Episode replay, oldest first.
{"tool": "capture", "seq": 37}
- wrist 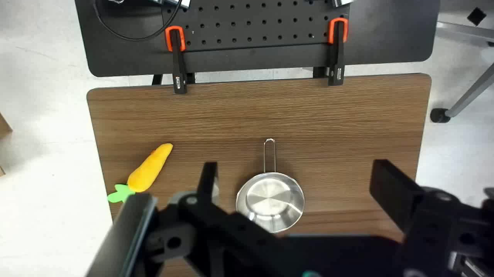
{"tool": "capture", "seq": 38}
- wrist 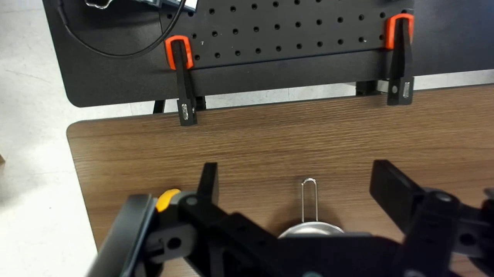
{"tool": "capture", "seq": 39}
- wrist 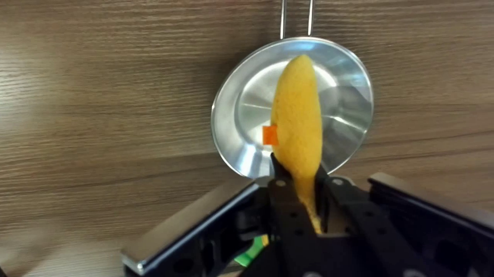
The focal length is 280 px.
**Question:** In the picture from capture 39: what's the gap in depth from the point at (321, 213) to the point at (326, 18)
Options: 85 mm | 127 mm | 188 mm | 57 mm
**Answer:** 127 mm

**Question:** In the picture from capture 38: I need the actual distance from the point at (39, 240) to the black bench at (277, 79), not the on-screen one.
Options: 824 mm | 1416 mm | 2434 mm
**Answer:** 1416 mm

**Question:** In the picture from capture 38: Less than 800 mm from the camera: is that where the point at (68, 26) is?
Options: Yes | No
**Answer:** Yes

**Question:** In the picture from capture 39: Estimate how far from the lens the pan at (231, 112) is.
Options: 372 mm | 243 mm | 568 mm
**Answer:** 243 mm

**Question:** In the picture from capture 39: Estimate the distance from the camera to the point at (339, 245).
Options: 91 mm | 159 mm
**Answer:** 91 mm

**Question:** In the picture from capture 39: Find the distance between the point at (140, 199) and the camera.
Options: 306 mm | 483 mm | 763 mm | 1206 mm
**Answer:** 306 mm

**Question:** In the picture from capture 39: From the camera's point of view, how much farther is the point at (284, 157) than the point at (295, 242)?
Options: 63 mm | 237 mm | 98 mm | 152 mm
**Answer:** 63 mm

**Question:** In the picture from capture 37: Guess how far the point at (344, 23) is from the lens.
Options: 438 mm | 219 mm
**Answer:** 438 mm

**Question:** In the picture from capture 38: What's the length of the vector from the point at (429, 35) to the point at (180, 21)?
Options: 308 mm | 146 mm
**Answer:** 308 mm

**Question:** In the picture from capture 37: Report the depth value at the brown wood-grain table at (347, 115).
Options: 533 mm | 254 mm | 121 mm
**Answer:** 533 mm

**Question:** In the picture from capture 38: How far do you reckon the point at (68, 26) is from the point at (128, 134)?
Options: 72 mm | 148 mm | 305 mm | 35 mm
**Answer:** 148 mm

